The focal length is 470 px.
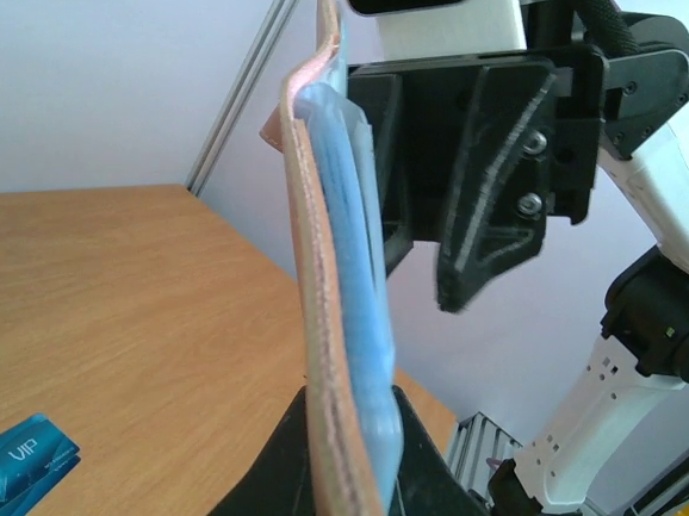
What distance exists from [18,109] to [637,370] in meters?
0.746

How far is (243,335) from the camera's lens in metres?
0.678

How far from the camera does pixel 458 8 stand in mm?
149

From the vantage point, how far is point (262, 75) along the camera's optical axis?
2.906 feet

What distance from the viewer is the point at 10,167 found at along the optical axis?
62.8 cm

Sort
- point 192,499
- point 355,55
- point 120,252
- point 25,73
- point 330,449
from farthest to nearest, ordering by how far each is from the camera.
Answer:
1. point 355,55
2. point 120,252
3. point 25,73
4. point 192,499
5. point 330,449

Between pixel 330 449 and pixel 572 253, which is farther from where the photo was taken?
pixel 572 253

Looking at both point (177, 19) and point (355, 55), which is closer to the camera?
point (177, 19)

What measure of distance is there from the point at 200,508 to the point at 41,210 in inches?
18.62

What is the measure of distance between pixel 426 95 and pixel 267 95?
0.799m

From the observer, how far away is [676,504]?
73.6 centimetres

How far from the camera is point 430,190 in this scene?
17.7 centimetres

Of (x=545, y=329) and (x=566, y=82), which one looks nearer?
(x=566, y=82)

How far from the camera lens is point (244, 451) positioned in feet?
1.701

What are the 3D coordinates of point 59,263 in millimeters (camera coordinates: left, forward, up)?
(362, 590, -7)

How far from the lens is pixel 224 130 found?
0.926 meters

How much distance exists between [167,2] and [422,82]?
0.651 metres

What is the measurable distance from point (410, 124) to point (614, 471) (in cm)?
84.8

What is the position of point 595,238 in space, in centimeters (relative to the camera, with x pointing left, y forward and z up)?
(-39.6, 72.9, 3.0)

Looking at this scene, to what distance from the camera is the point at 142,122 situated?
76.7cm

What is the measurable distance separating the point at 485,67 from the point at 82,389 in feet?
1.607

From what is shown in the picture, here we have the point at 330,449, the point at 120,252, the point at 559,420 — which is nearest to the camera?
the point at 330,449

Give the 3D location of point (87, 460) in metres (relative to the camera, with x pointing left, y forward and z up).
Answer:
(0.229, 0.418, -0.181)
